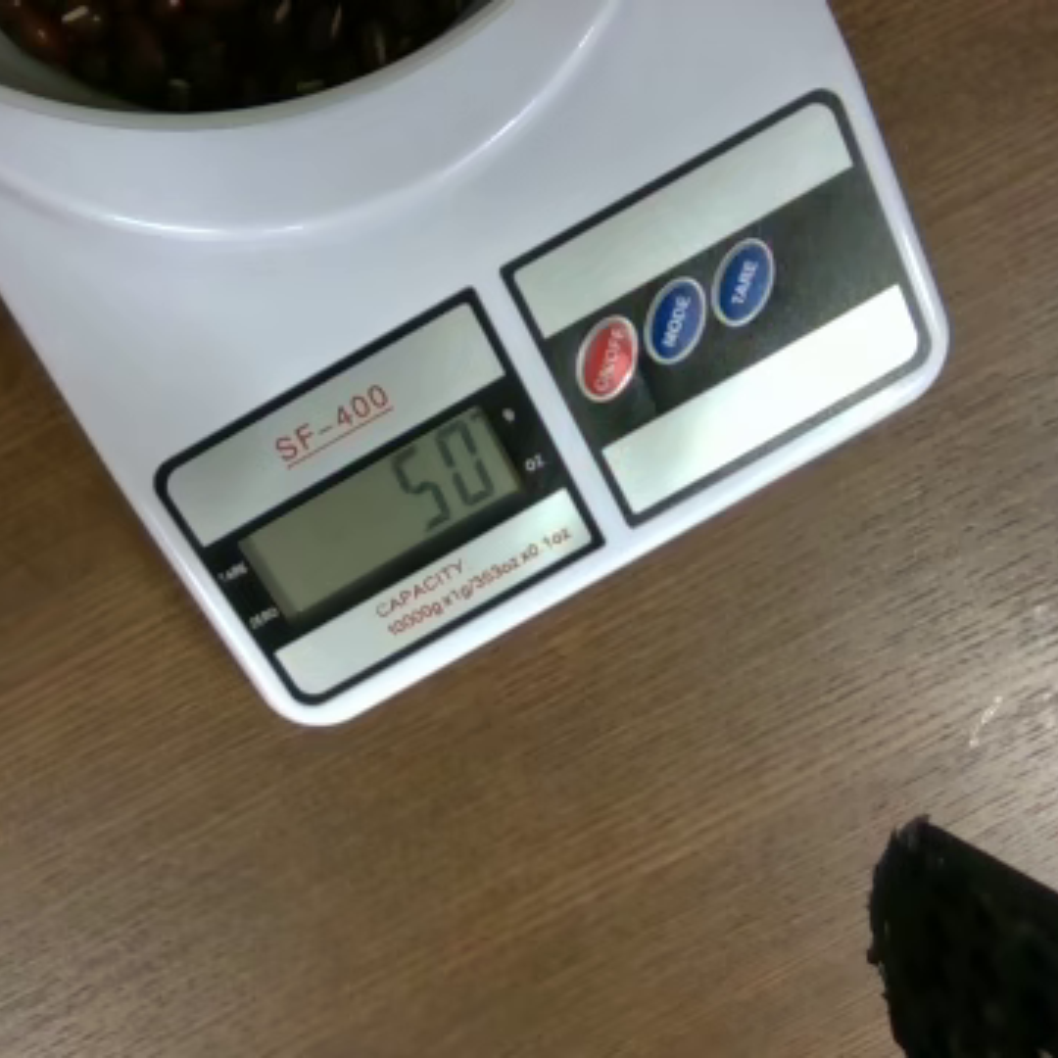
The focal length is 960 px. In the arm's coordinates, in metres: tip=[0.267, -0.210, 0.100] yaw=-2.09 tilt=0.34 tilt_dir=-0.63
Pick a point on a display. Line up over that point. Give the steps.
Display: at (401, 545)
Spot straight below the gripper: (422, 648)
Gap right in the image ≈ -0.004 m
Gap up in the image ≈ 0.021 m
Image right, in the arm's axes = (cos(yaw), sin(yaw)) = (cos(-2.09), sin(-2.09)) = (-0.496, -0.868)
Image up, in the arm's axes = (-sin(yaw), cos(yaw)) = (0.868, -0.496)
Move = gap right · image right + gap up · image up = -0.004 · (-0.496, -0.868) + 0.021 · (0.868, -0.496) = (0.020, -0.007) m
Target = tip + move = (0.267, -0.210) + (0.020, -0.007) = (0.287, -0.217) m
Length of the move = √(0.020² + (-0.007)²) = 0.021 m
Lined up before moving (within 0.02 m)? 0.021 ≥ 0.02, so no
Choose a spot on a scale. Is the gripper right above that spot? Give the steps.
Scale: at (680, 383)
Spot straight below the gripper: (422, 648)
Gap right in the image ≈ 0.049 m
Gap up in the image ≈ 0.052 m
Image right, in the arm's axes = (cos(yaw), sin(yaw)) = (cos(-2.09), sin(-2.09)) = (-0.496, -0.868)
Image up, in the arm's axes = (-sin(yaw), cos(yaw)) = (0.868, -0.496)
Move = gap right · image right + gap up · image up = 0.049 · (-0.496, -0.868) + 0.052 · (0.868, -0.496) = (0.021, -0.068) m
Target = tip + move = (0.267, -0.210) + (0.021, -0.068) = (0.288, -0.278) m
Length of the move = √(0.021² + (-0.068)²) = 0.071 m
Lined up (within 0.02 m)? 0.071 ≥ 0.02, so no
